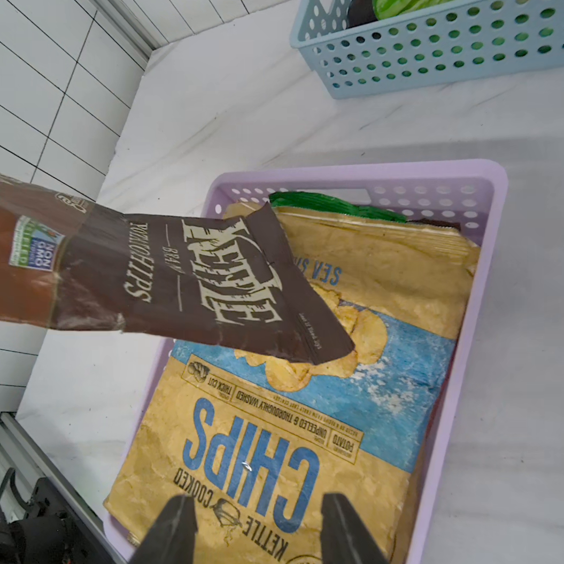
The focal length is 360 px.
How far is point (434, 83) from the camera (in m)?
0.348
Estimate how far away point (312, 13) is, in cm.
36.4
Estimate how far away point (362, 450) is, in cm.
23.3
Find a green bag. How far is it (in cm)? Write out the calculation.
Pixel: (318, 201)
Opposite edges: (269, 196), (397, 212)
Size in pixels = √((397 − 269)² + (212 − 196)²) = 129 px
Physical size ≈ 11.4 cm
Distance from the camera = focal length × physical size / size in pixels = 360 × 11.4 / 129 = 31.8 cm
